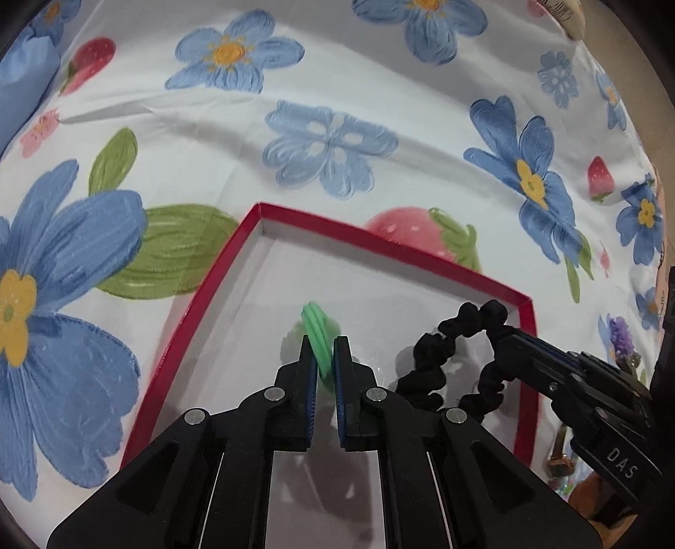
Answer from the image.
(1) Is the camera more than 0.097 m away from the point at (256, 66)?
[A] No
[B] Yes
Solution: [B] Yes
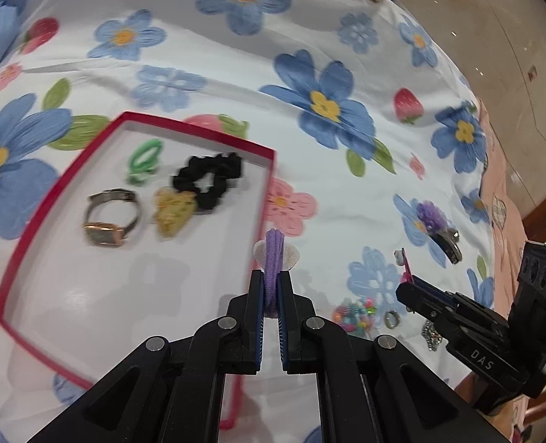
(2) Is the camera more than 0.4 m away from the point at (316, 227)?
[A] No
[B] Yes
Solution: [A] No
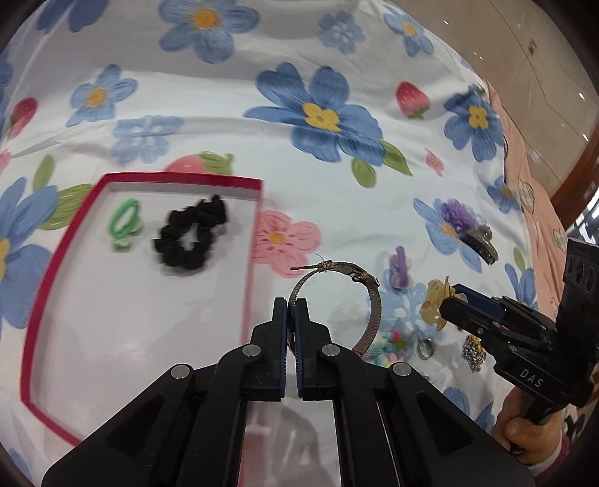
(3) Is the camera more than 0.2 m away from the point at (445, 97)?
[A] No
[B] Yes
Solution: [B] Yes
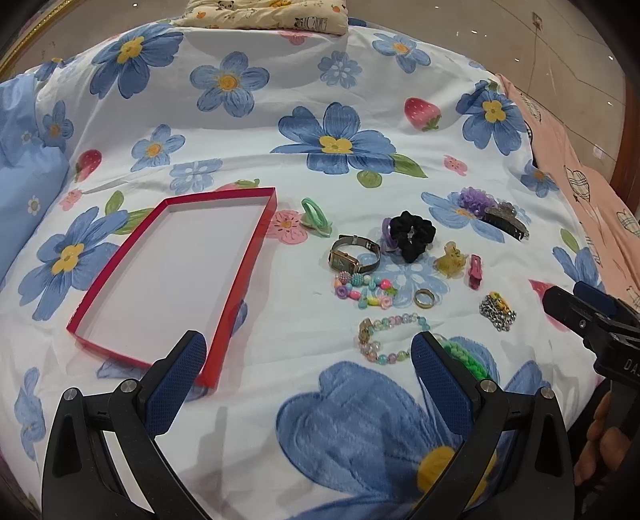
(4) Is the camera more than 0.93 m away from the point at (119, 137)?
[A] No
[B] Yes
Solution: [A] No
